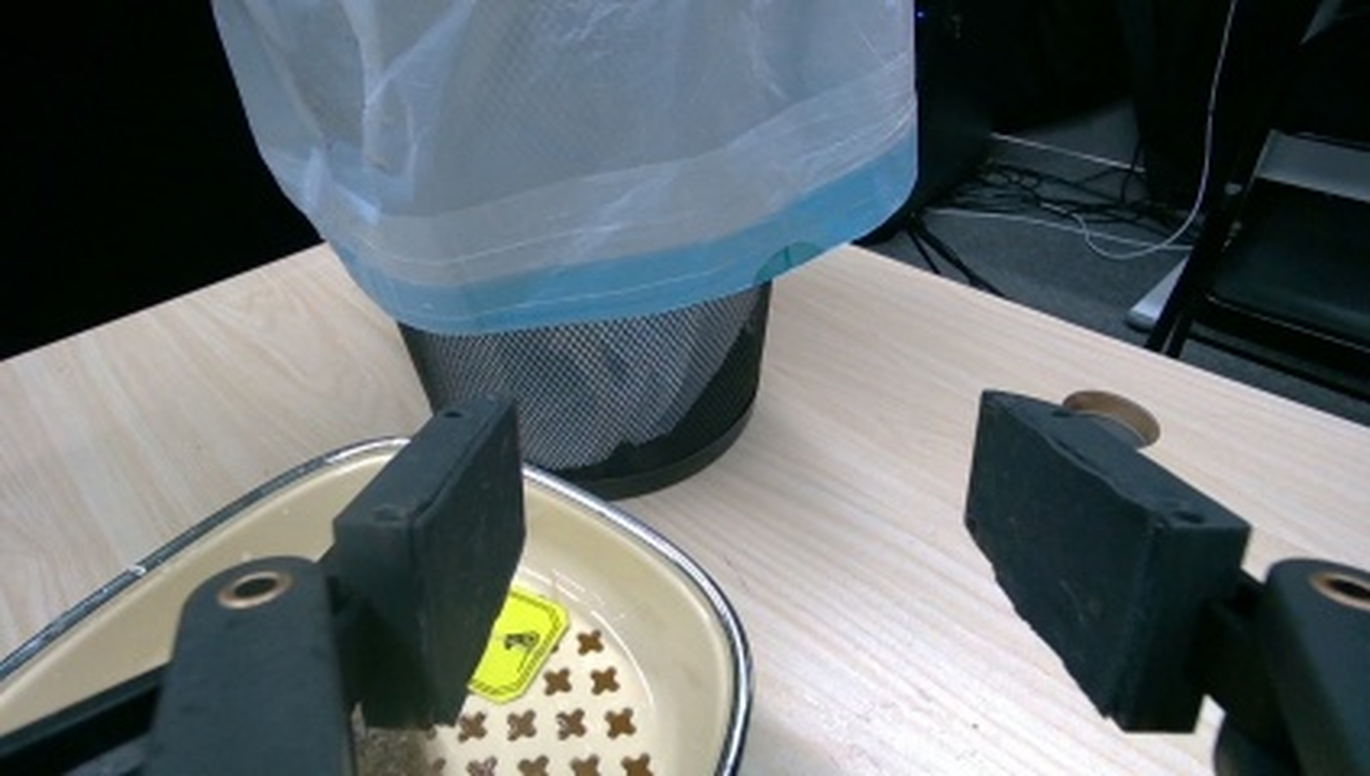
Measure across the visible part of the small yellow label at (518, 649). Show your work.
Physical span ≈ 2.6 cm
Opposite edges: (494, 698), (543, 600)
Span in pixels = √((543 - 494)² + (698 - 600)²) = 110 px
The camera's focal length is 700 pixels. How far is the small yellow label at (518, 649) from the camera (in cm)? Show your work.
Distance from the camera = focal length × physical span / span in pixels = 700 × 2.6 / 110 = 16.5 cm
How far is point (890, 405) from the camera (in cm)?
40.4
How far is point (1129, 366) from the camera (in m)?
0.428
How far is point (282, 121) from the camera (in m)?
0.270
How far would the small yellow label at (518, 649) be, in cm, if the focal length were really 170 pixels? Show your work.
Distance from the camera = focal length × physical span / span in pixels = 170 × 2.6 / 110 = 4.0 cm
